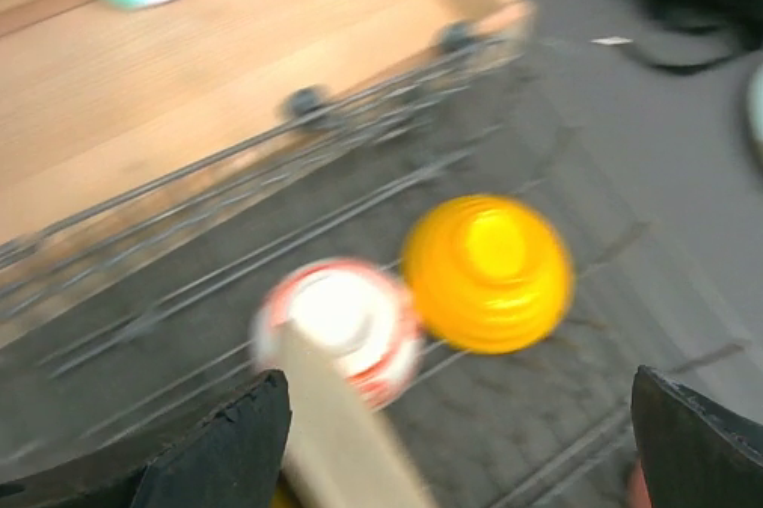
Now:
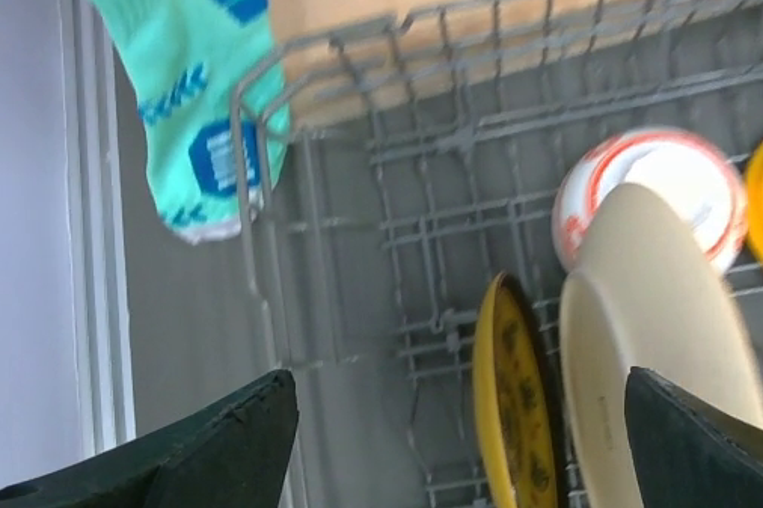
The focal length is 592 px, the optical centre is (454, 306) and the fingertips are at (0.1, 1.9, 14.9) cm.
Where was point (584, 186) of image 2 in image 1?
[268, 330]
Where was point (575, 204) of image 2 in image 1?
[266, 347]
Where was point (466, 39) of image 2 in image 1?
[111, 237]
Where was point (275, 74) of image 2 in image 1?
out of view
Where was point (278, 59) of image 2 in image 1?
out of view
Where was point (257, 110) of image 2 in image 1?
out of view
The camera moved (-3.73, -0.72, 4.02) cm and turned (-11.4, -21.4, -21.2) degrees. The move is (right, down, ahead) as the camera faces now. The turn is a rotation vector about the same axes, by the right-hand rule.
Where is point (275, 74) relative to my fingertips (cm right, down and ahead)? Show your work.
Same point in image 1: out of view, so can't triangulate
Depth: about 33.3 cm
Right of the camera: about -10.2 cm
Down from the camera: about -13.2 cm
Offset = (right, down, depth) - fingertips = (-10.2, -13.2, 33.3) - (0.1, 1.9, 14.9) = (-10.3, -15.1, 18.4) cm
If I closed now, would that point be between the fingertips? no
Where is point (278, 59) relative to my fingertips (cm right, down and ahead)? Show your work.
Same point in image 1: out of view, so can't triangulate
Depth: about 31.8 cm
Right of the camera = (x - centre x) * depth / focal length = (278 - 454) * 31.8 / 592 = -9.5 cm
Down from the camera = (y - centre y) * depth / focal length = (59 - 306) * 31.8 / 592 = -13.3 cm
Offset = (right, down, depth) - fingertips = (-9.5, -13.3, 31.8) - (0.1, 1.9, 14.9) = (-9.6, -15.2, 16.9) cm
If I closed now, would that point be between the fingertips? no
